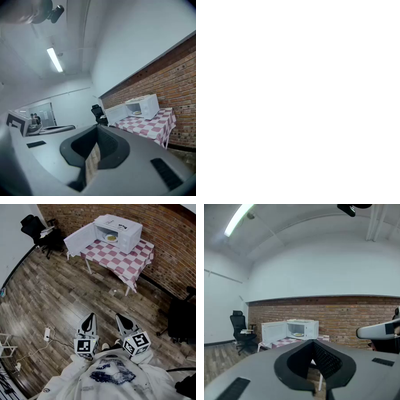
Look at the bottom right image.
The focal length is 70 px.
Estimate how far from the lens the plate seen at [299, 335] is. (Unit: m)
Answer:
Approx. 0.903 metres.
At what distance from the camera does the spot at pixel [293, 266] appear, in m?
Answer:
Approx. 1.366 metres.
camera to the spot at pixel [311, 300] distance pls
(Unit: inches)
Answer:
Approx. 48.7 inches.
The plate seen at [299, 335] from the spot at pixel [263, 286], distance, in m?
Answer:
Approx. 1.580 metres.
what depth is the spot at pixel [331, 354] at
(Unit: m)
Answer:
Approx. 0.058 metres.
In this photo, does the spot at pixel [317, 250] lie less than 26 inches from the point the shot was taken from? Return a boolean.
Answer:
False
